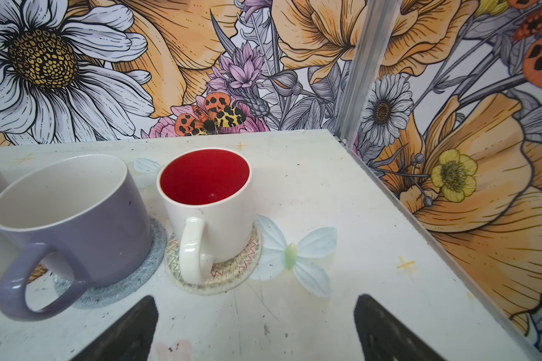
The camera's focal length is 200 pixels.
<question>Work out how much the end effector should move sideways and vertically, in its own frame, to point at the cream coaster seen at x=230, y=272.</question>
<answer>23 mm left, 72 mm down</answer>
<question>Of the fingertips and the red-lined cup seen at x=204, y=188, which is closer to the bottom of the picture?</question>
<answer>the fingertips</answer>
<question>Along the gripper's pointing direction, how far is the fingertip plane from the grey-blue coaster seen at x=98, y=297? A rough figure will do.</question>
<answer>around 63 mm</answer>
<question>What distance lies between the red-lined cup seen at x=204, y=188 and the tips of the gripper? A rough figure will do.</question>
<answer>around 156 mm</answer>
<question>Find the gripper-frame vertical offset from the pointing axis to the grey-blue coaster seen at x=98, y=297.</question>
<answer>75 mm down</answer>
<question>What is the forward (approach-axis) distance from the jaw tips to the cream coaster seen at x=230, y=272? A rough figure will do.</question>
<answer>around 85 mm</answer>
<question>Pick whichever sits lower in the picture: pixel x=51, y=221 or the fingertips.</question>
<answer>the fingertips</answer>
